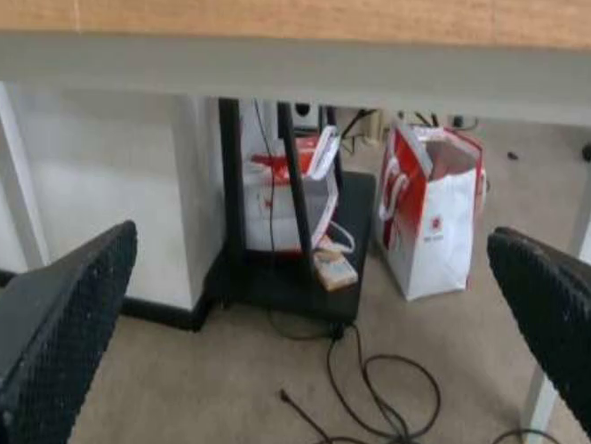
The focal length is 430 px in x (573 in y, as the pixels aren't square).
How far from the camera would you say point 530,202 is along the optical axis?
1.710 m

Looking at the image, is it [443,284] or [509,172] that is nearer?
[443,284]

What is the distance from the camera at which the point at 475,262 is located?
1.410 m

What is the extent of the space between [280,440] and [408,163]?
2.178 feet

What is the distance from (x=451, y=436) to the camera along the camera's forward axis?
93.2 centimetres

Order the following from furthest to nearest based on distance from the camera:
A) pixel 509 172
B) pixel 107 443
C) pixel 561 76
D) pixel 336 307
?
pixel 509 172 → pixel 336 307 → pixel 107 443 → pixel 561 76

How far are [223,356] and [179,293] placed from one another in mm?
174

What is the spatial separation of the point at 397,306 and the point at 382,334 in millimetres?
108

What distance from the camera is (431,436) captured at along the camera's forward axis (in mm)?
936

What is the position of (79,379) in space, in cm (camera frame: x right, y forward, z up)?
(-4.3, 8.4, -2.4)

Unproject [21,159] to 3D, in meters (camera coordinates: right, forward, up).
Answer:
(-0.721, 1.091, 0.123)

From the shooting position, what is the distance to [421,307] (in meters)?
1.246

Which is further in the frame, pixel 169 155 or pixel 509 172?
pixel 509 172

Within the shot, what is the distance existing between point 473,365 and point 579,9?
1060 millimetres

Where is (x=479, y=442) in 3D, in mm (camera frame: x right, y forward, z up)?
(382, 921, -345)

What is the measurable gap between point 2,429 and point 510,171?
6.903 feet

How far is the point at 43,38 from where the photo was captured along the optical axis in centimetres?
19.9

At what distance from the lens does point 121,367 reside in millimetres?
1070

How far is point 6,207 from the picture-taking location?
1031 mm

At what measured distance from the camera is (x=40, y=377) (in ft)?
0.234

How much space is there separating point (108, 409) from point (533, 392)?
91.0 cm

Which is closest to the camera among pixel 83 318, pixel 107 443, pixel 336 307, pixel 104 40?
pixel 83 318
